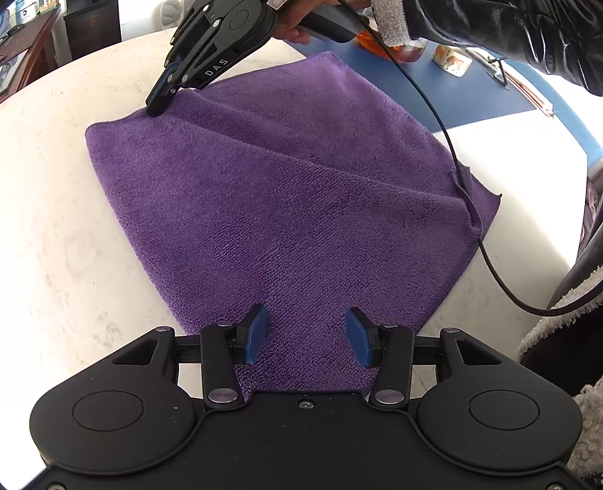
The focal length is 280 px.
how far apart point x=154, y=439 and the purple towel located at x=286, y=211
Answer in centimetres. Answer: 16.4
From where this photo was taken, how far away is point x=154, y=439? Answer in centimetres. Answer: 4.1
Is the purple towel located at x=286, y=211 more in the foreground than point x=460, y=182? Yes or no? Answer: Yes.
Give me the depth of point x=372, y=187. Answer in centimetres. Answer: 21.8
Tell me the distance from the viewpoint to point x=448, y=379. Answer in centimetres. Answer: 6.2
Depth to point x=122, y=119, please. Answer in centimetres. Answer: 19.8
